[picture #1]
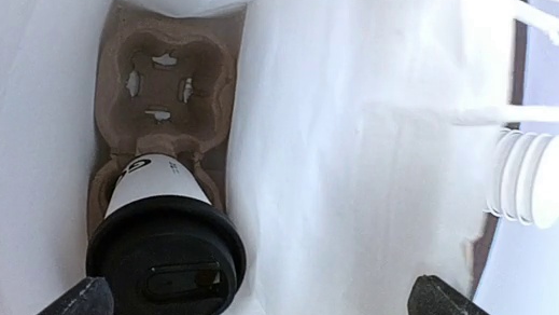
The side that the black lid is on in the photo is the left.
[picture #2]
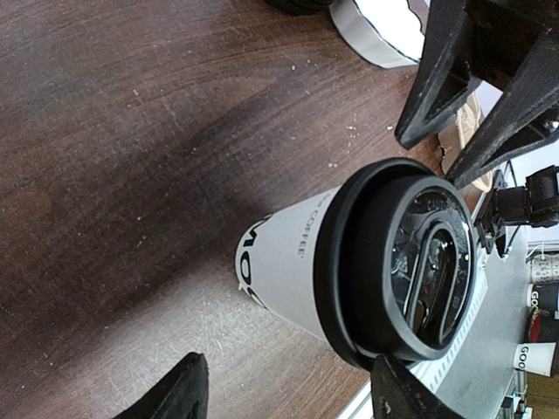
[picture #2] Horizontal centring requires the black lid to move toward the left.
